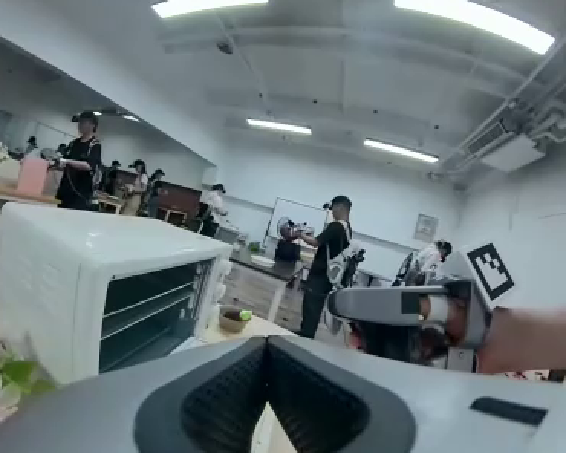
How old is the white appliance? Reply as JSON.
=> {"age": null, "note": "can't tell from the photo"}
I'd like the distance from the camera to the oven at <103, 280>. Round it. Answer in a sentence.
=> The distance from the camera to the oven at <103, 280> comes out to 0.2 meters.
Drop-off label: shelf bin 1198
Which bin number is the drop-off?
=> Shelf bin 1198
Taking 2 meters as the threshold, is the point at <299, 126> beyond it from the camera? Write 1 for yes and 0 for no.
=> 1
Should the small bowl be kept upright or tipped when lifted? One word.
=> Upright
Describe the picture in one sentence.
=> A wrist or gripper camera view of a bright white room shows an open white oven-like appliance on the left, a small bowl beside it, a hand holding a device on the right, and several people in caps working in the background.
